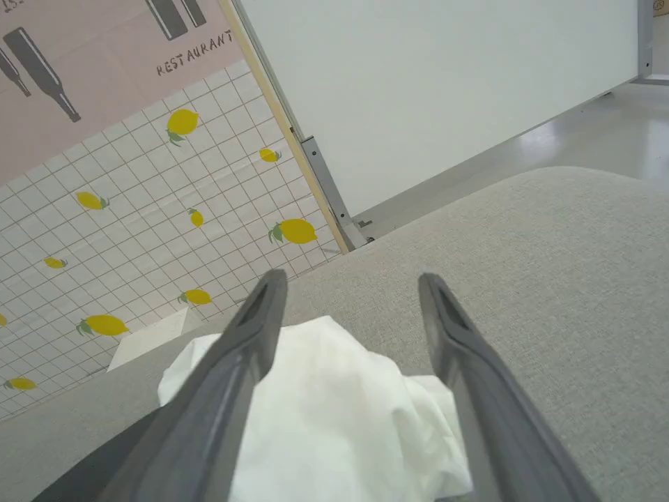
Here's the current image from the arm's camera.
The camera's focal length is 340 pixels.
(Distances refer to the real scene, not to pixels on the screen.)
How far would I have to move to get from the spot at 502,236 to the spot at 182,422 in a straight line?
approximately 344 millimeters
Need to know if the spot at 85,178 is further from the camera than the spot at 502,236. Write 1 for yes and 0 for no.
1
Ranking the spot at 566,220 and the spot at 182,422 by distance from the camera, which comes out farther?
the spot at 566,220
